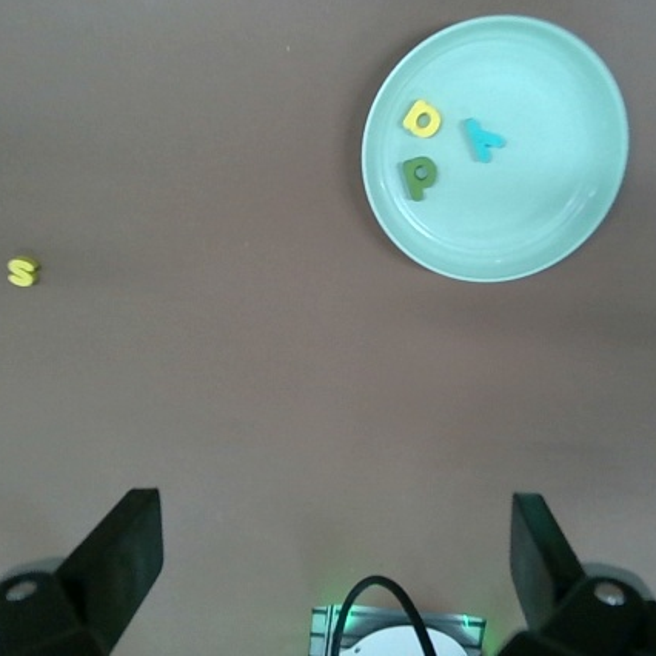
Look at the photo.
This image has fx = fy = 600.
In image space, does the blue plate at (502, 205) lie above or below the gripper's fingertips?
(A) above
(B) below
(A) above
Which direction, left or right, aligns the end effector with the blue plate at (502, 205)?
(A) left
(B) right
(B) right
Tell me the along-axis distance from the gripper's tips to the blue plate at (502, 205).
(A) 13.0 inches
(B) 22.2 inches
(A) 13.0 inches
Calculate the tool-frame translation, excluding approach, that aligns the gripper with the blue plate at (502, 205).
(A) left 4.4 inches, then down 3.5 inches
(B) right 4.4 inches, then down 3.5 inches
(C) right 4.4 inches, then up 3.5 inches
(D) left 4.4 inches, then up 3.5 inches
(C) right 4.4 inches, then up 3.5 inches
